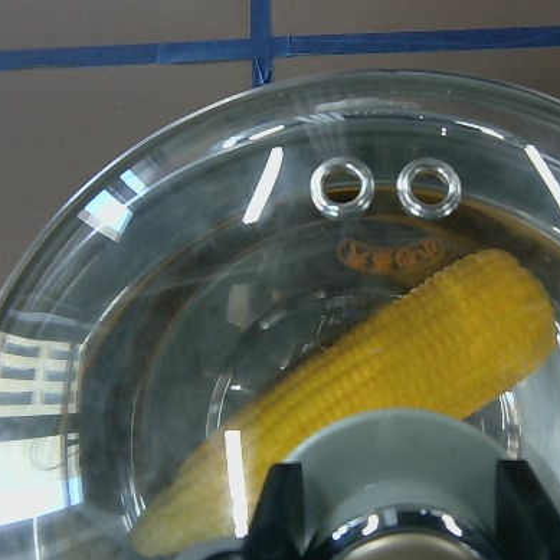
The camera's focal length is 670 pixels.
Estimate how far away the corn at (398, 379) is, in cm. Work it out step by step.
Physical size ≈ 16.3 cm
Opposite edges: (139, 550), (541, 286)
Size in pixels = √((541 - 139)² + (550 - 286)²) = 481 px
Distance from the camera = focal length × physical size / size in pixels = 670 × 16.3 / 481 = 22.7 cm
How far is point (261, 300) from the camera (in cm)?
22.9
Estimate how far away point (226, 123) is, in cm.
19.3
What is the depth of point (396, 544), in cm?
12.5
